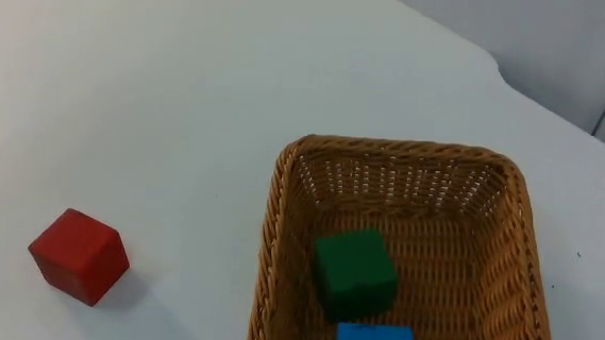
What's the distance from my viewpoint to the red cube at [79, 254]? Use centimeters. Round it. 50
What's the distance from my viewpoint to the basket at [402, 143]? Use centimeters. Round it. 53
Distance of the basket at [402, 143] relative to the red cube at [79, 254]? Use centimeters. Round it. 27
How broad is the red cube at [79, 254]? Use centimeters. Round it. 7
